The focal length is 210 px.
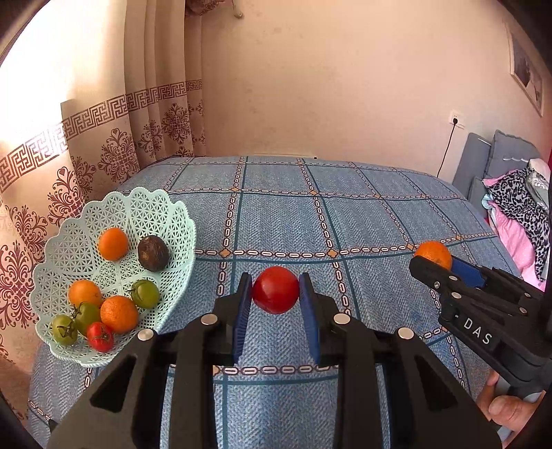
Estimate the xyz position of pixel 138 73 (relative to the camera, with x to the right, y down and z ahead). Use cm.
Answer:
(-32.7, -37.2, 33.4)

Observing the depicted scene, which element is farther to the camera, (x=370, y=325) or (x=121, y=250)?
(x=121, y=250)

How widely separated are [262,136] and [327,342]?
1.062 meters

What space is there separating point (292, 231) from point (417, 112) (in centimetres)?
119.5

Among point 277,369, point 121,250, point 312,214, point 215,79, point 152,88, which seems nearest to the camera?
point 277,369

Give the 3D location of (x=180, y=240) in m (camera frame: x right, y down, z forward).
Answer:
(-0.098, 0.014, 0.209)

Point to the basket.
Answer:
(69, 238)

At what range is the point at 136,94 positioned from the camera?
0.362 meters

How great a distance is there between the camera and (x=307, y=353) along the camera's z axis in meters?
0.161

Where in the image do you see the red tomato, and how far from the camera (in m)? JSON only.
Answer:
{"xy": [275, 289], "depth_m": 0.114}

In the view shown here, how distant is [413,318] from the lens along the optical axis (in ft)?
0.594

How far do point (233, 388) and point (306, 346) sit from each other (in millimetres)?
74

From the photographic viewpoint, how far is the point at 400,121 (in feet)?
3.031

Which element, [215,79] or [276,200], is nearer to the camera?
[276,200]

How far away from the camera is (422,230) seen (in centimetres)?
28.8

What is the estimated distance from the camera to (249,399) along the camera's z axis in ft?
0.404

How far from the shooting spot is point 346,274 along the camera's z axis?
22.7cm

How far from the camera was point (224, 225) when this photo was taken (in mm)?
270

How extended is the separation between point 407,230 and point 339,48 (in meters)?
0.958
